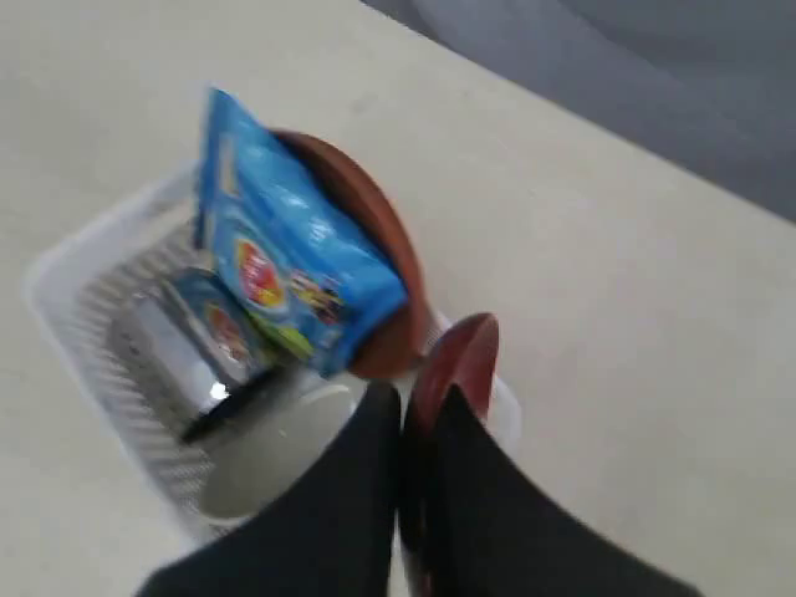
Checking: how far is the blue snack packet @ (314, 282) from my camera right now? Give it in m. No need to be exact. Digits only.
0.27
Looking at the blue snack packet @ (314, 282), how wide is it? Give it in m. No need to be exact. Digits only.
0.12
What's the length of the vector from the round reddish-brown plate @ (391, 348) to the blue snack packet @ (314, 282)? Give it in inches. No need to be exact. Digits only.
2
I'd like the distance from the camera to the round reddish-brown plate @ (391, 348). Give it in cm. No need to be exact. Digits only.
31
